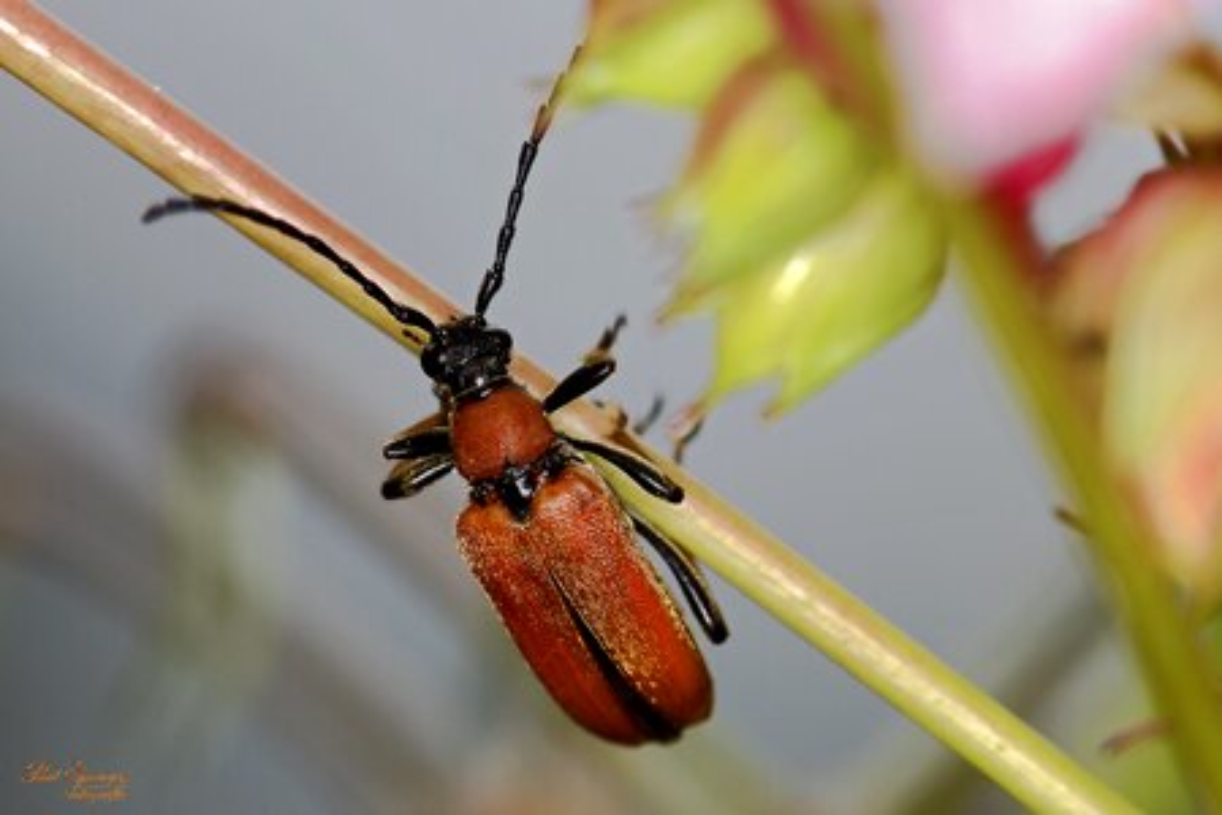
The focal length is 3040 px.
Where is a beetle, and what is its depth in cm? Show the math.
Location: (541, 503)
Opposite edges: (226, 199), (677, 737)
Size in pixels = sqrt((677 - 226)**2 + (737 - 199)**2) = 702 px
True size ~ 2.4 cm
Distance = focal length * true size / size in pixels = 3040 * 2.4 / 702 = 10.4 cm
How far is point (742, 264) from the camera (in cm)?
6.4
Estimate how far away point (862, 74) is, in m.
0.061
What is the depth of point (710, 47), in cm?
6.3
